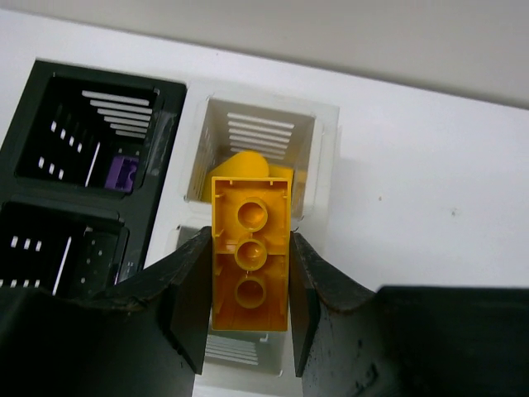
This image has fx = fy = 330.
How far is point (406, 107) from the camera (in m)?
0.377
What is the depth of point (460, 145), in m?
0.368
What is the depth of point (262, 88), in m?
0.374
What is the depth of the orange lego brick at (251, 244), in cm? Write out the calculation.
True span ≈ 6.3 cm
Opposite edges: (251, 178), (251, 330)
Span in pixels = 330 - 178 = 152 px
Depth = focal length × true span / span in pixels = 330 × 6.3 / 152 = 13.7 cm
